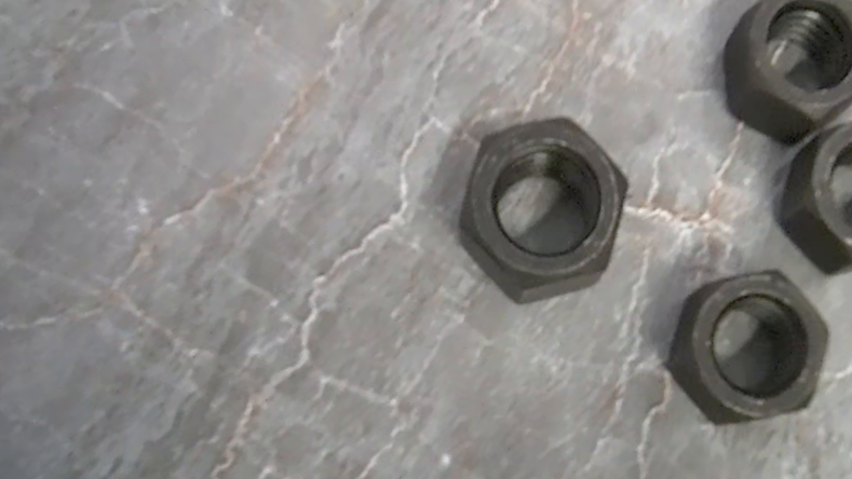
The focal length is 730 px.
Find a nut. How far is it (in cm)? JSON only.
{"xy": [544, 204], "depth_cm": 12.1}
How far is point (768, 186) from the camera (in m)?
0.12
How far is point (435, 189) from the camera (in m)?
0.12
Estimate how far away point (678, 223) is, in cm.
12.3
